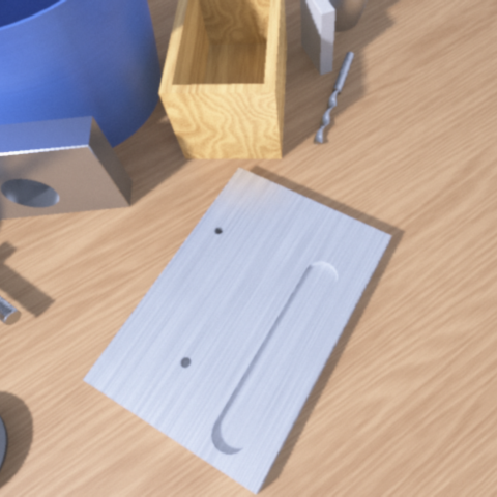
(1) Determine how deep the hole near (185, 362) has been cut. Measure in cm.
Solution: 0.6
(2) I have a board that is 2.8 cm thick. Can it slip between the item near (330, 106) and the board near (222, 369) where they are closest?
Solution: Yep.
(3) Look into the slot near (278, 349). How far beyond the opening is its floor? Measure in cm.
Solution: 0.4
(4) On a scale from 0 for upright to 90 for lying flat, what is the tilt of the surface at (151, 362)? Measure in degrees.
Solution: 90
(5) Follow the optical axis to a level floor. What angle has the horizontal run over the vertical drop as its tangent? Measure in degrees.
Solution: 27
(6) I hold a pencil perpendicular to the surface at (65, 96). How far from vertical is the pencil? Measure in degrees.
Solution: 84
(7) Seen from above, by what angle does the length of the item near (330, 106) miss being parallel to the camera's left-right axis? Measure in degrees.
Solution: 70
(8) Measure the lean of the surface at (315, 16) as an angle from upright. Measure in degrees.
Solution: 1
